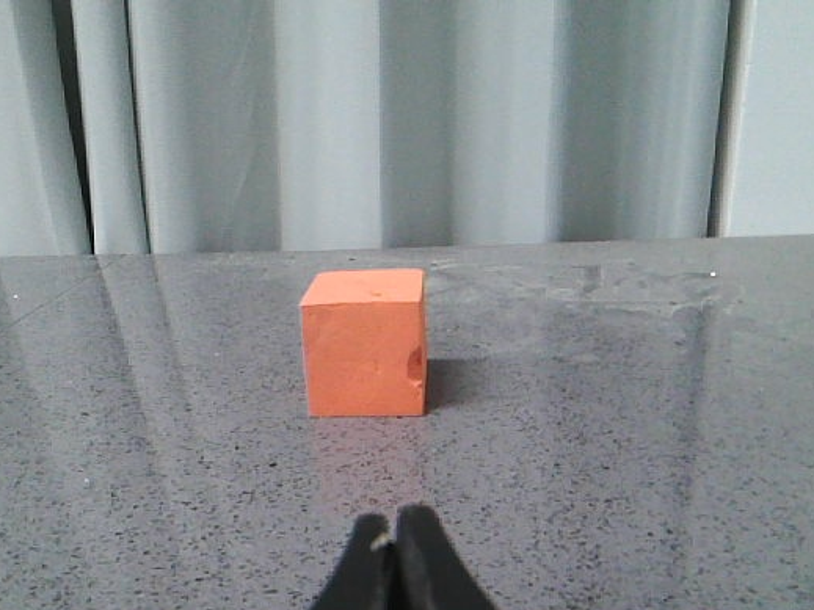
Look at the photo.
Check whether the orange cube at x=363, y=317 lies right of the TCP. No.
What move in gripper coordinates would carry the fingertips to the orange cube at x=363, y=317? Left: 19 mm, down: 42 mm, forward: 261 mm.
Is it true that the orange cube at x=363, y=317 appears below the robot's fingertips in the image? No.
